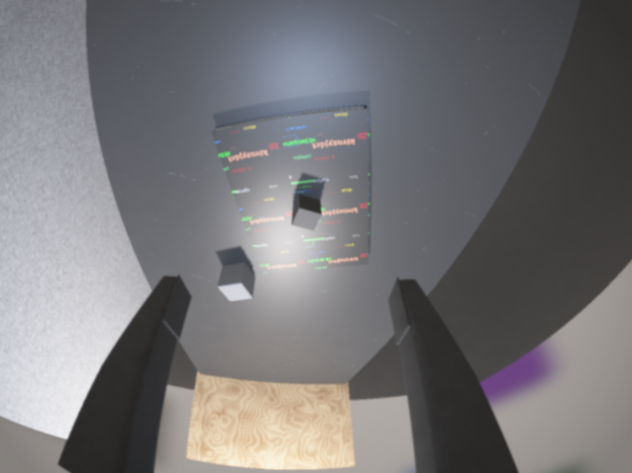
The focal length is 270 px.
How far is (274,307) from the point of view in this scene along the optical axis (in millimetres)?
480

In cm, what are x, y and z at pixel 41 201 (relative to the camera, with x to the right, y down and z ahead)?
(-53.0, -6.8, 32.3)

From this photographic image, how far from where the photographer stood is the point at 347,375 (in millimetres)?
801

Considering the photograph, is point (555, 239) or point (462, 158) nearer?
point (462, 158)

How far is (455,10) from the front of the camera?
0.16m

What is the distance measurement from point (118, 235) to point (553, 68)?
3.279ft

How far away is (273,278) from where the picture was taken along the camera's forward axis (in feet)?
1.38

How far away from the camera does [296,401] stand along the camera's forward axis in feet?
2.66

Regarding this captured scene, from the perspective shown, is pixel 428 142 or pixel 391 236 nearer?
pixel 428 142

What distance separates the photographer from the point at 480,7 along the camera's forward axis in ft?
0.51

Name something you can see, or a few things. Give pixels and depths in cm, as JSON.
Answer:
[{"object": "cube", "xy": [306, 212], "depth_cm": 28.0}, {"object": "book", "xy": [304, 167], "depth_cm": 27.2}]

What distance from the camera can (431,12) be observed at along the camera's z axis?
0.17m

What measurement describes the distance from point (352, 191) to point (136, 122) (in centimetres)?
25.6

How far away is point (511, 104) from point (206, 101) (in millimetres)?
330

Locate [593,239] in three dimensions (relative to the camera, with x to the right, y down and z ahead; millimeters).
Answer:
(2401, 30, 1440)

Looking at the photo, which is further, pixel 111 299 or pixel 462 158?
pixel 111 299

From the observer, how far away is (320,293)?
451 millimetres

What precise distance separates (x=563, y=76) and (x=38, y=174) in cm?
175.8
